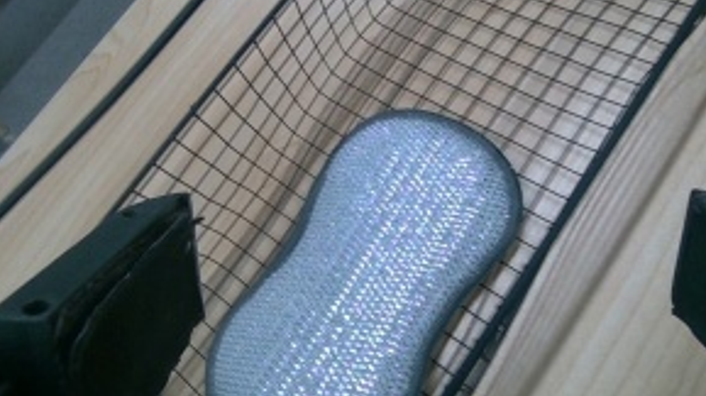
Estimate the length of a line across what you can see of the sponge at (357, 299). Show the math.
True size ≈ 7.8 cm
Endpoints: (281, 257), (432, 341)
Apparent size = √((432 - 281)² + (341 - 257)²) = 173 px
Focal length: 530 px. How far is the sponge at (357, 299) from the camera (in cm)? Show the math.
Depth = focal length × true size / apparent size = 530 × 7.8 / 173 = 23.9 cm
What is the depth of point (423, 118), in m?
0.253
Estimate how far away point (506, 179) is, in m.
0.236
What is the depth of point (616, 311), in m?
0.215
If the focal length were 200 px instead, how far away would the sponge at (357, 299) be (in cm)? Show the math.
Depth = focal length × true size / apparent size = 200 × 7.8 / 173 = 9.0 cm
